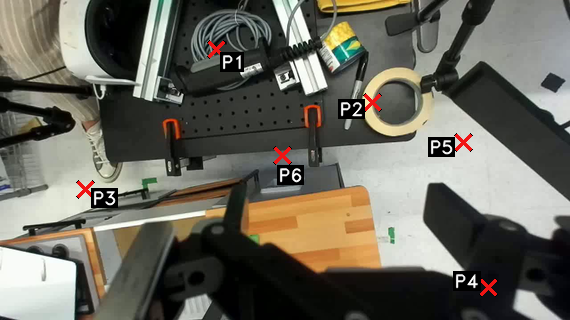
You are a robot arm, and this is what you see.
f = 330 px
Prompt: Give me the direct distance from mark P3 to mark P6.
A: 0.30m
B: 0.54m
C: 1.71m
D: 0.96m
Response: D

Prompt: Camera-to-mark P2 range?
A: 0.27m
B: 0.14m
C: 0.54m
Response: C

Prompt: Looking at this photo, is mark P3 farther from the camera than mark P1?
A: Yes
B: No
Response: A

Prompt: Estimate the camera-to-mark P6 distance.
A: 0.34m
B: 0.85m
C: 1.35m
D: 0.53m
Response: C

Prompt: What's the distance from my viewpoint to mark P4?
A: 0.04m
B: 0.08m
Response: B

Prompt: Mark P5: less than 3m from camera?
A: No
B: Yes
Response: B

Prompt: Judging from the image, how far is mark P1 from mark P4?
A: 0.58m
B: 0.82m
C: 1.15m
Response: A

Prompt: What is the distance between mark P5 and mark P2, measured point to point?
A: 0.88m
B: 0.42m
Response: A

